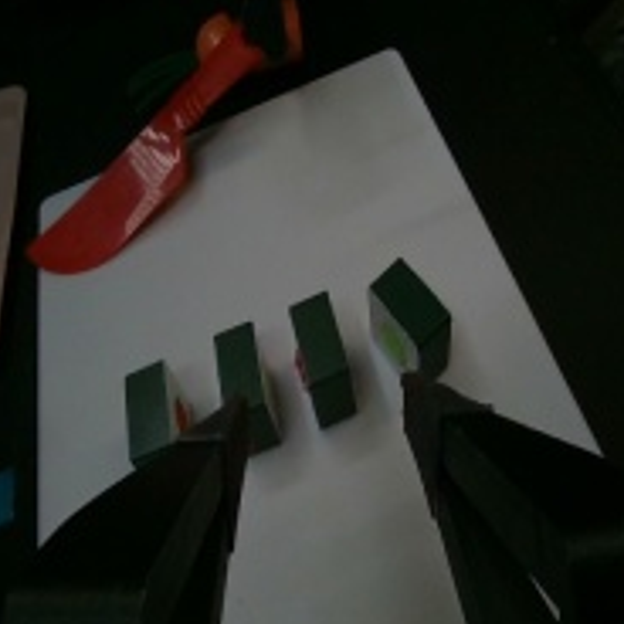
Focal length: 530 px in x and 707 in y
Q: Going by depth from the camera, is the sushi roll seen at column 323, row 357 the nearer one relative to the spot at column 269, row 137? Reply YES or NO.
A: YES
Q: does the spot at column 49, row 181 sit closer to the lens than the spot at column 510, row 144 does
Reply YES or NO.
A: NO
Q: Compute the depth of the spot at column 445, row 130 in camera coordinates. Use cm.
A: I'd say 35.0 cm.
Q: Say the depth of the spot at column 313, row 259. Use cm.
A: 32.2 cm, roughly.
